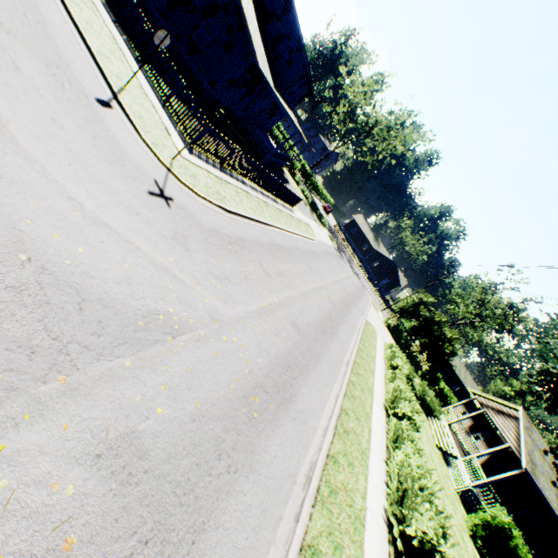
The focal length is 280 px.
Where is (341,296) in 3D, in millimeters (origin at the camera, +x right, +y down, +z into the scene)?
(5146, 1403, 23031)

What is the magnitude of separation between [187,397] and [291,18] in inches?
1293

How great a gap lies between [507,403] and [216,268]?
26926 mm

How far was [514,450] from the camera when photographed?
18.9m

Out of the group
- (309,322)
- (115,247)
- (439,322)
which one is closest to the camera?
(115,247)

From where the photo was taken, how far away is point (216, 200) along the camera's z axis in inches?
443

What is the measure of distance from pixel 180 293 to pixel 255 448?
12.2ft

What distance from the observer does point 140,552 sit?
130 inches

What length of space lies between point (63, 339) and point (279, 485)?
16.2 feet

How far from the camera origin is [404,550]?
26.3 ft

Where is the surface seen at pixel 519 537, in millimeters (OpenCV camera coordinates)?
(13419, 14441, 15586)

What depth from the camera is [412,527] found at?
8.14 m

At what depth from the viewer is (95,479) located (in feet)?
10.9

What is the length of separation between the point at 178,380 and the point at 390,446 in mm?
11068

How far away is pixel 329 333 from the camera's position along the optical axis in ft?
47.5

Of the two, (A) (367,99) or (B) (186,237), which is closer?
(B) (186,237)

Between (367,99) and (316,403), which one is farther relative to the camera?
(367,99)

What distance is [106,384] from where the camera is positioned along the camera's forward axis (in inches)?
158

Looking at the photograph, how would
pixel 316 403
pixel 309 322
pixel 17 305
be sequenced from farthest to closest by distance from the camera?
pixel 309 322
pixel 316 403
pixel 17 305

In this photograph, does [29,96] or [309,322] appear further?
[309,322]

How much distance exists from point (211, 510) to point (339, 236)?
55.2 m

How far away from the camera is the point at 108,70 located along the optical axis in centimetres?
952

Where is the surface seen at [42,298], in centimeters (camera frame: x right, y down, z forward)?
(-333, 28, 393)
